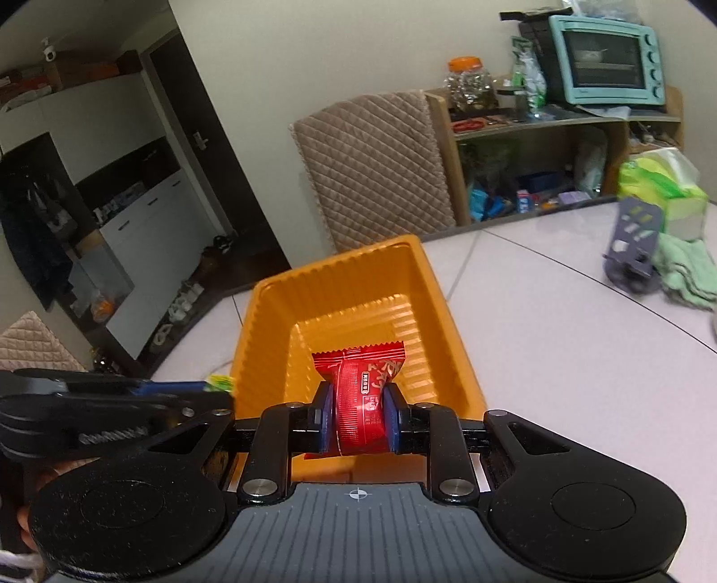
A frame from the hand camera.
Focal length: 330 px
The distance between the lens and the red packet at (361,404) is 5.1 in.
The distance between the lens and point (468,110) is 34.8 in.
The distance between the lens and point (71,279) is 63.5 in.
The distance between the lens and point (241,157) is 47.4 in.
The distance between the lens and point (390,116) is 35.0 in.
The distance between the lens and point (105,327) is 65.1 in.
